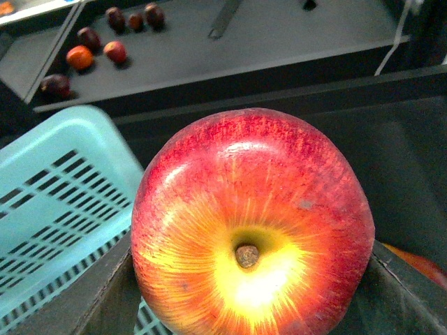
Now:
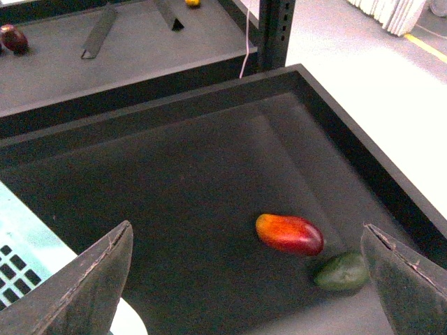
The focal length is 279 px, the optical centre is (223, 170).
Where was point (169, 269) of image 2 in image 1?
hidden
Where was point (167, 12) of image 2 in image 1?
out of view
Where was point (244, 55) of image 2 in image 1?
[389, 46]
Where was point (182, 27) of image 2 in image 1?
[315, 5]
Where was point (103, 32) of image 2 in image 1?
[231, 10]
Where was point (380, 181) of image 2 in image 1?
out of view
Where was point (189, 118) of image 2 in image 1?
[310, 114]
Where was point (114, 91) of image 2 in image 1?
[237, 78]
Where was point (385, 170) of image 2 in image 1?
out of view
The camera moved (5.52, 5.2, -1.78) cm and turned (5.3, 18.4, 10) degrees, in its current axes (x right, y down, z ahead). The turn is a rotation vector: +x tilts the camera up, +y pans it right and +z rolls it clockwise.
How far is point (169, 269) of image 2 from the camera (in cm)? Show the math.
Match in image 1: hidden, so can't triangulate
Estimated depth ≈ 50.2 cm
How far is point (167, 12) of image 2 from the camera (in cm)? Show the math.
Match in image 1: out of view, so can't triangulate
Estimated depth ≈ 109.7 cm
